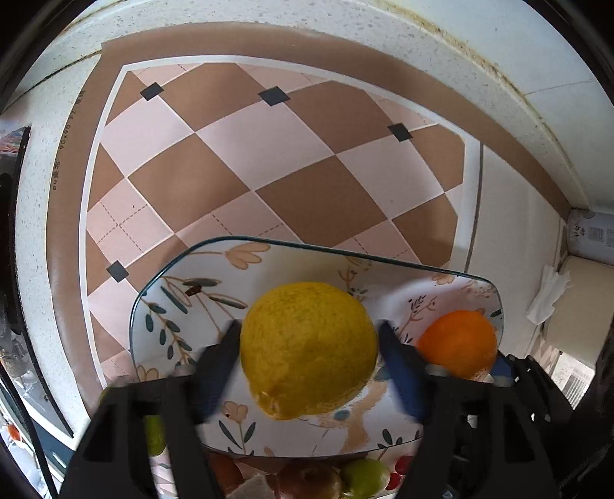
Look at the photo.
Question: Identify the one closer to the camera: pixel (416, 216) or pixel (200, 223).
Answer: Pixel (200, 223).

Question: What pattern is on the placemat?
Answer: It has a brown and pale pink diamond checkered pattern with small dark diamonds.

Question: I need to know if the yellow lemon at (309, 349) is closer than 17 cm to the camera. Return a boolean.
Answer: True

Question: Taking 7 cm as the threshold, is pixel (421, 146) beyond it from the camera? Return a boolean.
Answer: True

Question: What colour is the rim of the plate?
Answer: Dark blue-green

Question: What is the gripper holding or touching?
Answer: A large yellow citrus fruit between its fingers

